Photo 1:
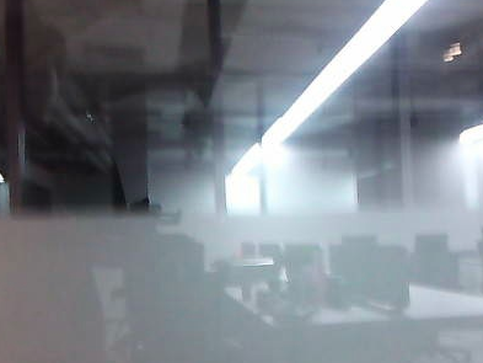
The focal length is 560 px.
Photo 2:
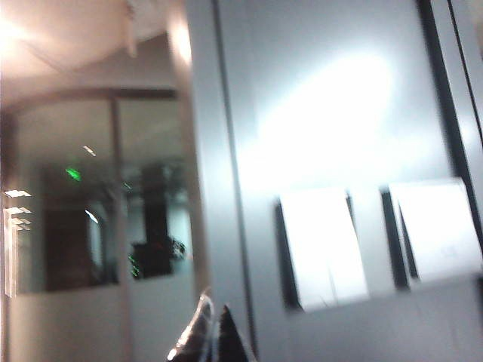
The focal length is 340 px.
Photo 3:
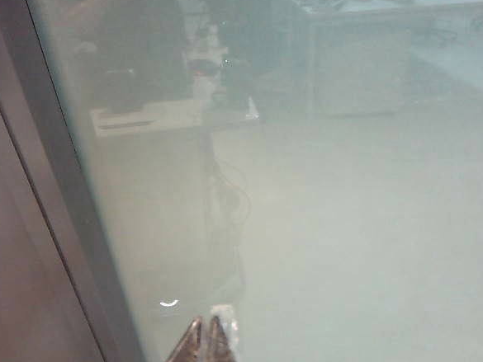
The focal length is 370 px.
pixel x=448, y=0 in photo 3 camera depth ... 25.3 cm
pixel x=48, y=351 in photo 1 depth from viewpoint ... 37.1 cm
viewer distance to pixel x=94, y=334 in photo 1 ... 37.6 cm
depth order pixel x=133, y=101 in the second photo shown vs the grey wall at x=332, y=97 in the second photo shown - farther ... pixel x=133, y=101 in the second photo shown
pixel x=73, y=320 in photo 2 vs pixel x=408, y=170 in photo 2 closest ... pixel x=408, y=170 in photo 2
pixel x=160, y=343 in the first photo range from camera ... 37.9 cm
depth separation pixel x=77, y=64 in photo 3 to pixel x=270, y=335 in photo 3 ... 15.3 cm
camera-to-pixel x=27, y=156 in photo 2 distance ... 225.2 cm
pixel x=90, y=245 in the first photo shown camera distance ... 38.5 cm
